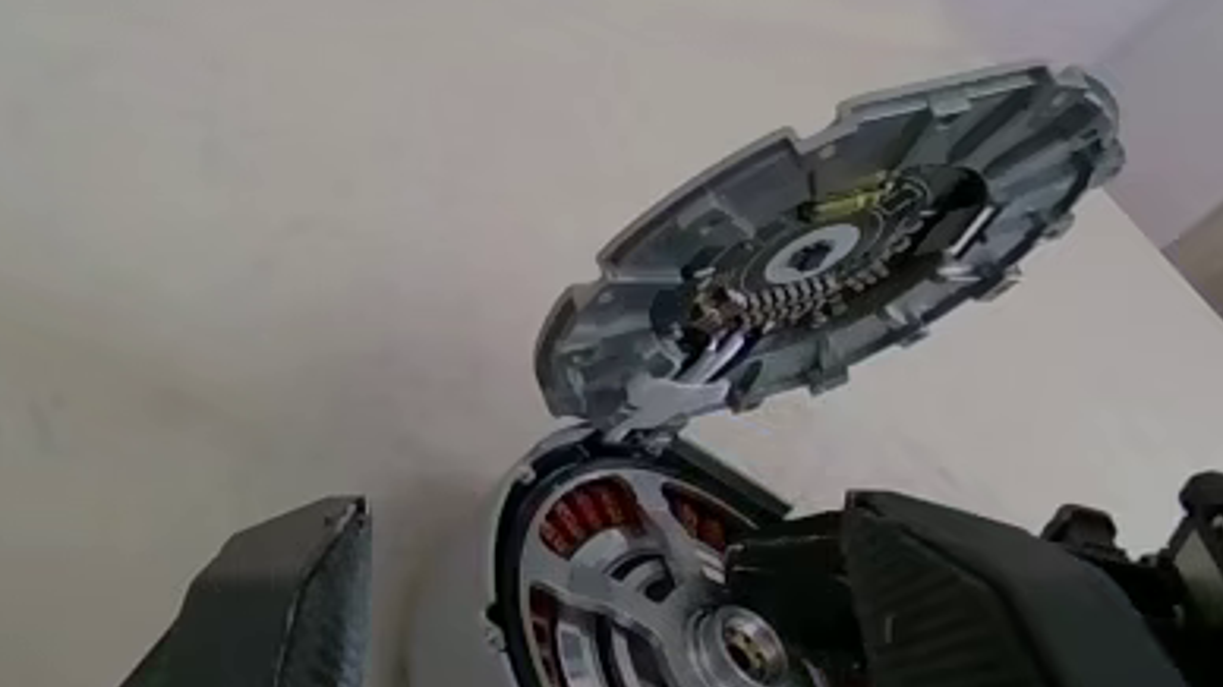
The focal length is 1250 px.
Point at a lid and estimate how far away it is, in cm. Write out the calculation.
Location: (811, 256)
Endpoints: (549, 406), (1100, 88)
Size in the image = √((1100 − 549)² + (406 − 88)²) = 636 px
Actual size ≈ 8.9 cm
Depth = focal length × actual size ÷ size in the image = 1250 × 8.9 ÷ 636 = 17.5 cm
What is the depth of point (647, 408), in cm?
20.8
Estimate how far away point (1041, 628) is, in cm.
7.4
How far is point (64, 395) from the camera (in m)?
0.19
